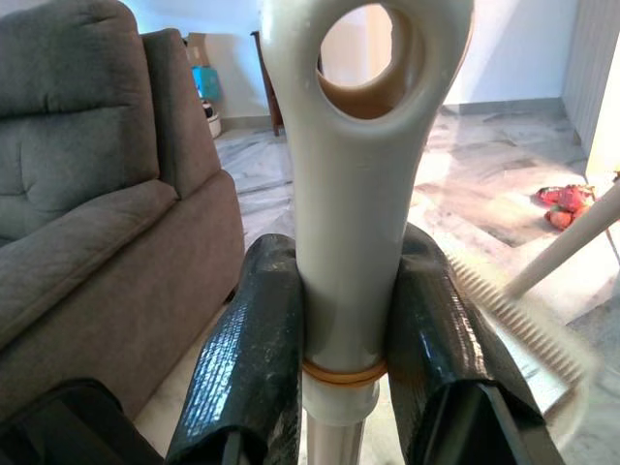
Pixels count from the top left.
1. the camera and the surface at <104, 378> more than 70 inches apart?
nope
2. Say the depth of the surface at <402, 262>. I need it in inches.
3.3 inches or so.
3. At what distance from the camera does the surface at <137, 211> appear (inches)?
The depth is 32.4 inches.
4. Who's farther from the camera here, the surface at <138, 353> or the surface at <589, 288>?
The surface at <589, 288> is further.
